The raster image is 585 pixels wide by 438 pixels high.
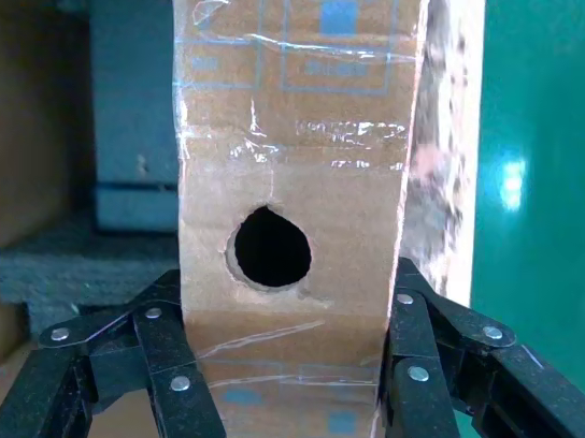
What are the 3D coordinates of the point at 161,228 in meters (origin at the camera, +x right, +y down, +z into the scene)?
(-0.124, 0.009, 0.442)

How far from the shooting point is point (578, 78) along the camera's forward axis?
0.500m

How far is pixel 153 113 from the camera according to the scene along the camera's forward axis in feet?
1.464

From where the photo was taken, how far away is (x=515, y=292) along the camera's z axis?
562 millimetres

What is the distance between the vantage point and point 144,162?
0.454 meters

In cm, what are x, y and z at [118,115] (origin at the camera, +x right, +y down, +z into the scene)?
(-16.7, -9.9, 44.6)

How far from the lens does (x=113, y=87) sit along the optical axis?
44.0 centimetres

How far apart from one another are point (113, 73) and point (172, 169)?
4.08 inches

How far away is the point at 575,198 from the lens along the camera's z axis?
0.532 metres

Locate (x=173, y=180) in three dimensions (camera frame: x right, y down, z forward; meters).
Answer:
(-0.117, -0.037, 0.457)

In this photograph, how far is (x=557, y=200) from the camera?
1.749 ft

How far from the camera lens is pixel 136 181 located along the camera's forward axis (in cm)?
45.6

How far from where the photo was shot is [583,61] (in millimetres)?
495
